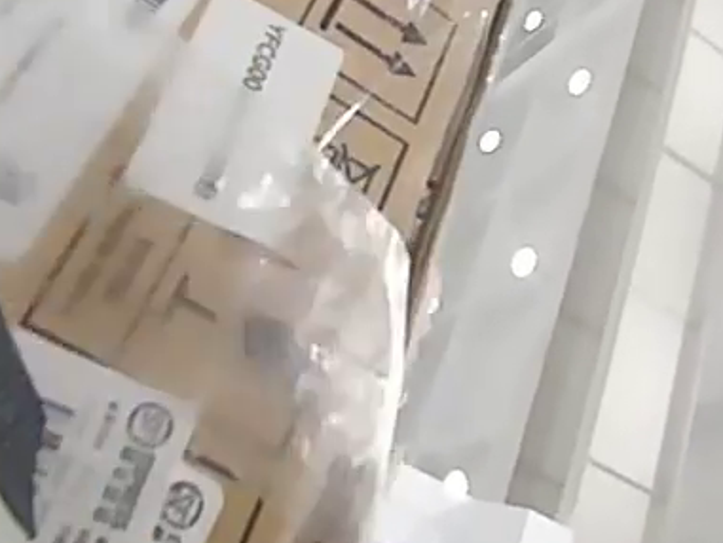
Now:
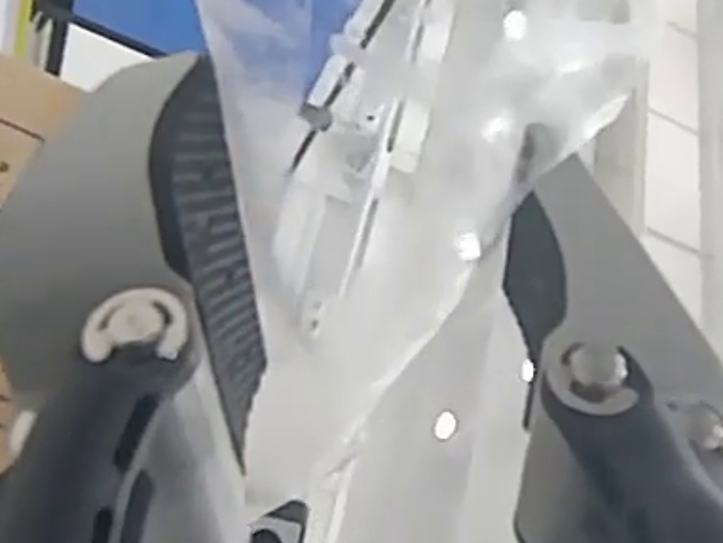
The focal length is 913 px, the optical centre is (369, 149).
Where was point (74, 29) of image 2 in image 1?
out of view
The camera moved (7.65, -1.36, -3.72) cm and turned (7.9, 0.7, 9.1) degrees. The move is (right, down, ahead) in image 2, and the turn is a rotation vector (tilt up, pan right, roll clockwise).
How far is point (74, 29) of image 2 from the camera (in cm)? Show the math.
In image 1: out of view, so can't triangulate
Estimated depth: about 363.8 cm
